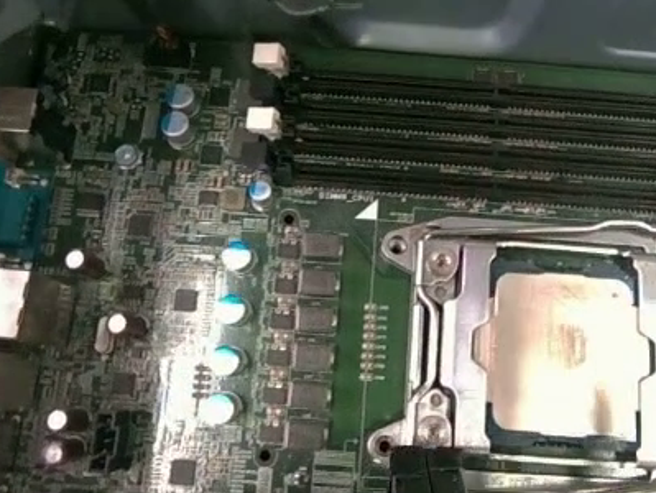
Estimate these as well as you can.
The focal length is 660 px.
**How far into the scene is the point at column 301, row 247, counting from the camera, in m?**
0.190 m

**From this vantage point, how far off is the lowered cpu cover at pixel column 439, row 317, in m?**
0.180 m

**Let me know whether the point at column 211, row 340 is farther from the camera than 0.08 m.**
Yes

**How far is the point at column 502, row 56 away from the lowered cpu cover at pixel column 439, row 317, in m?**
0.087 m

**Does the point at column 122, row 50 fall at a range of less than 0.33 m from the camera?**
Yes

